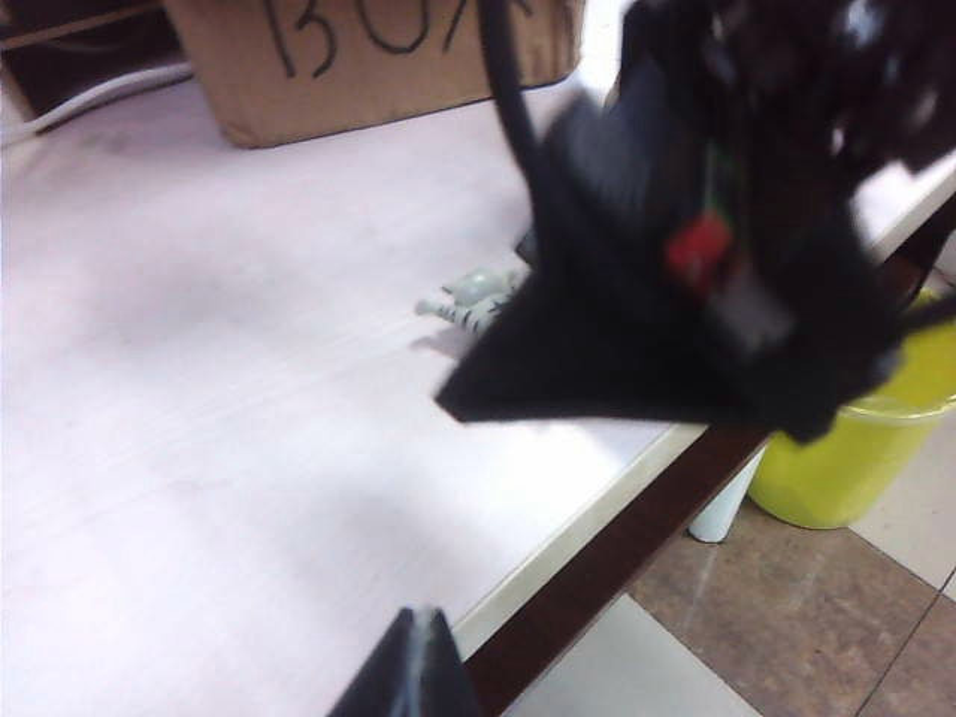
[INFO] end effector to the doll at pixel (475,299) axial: 5.8 in.
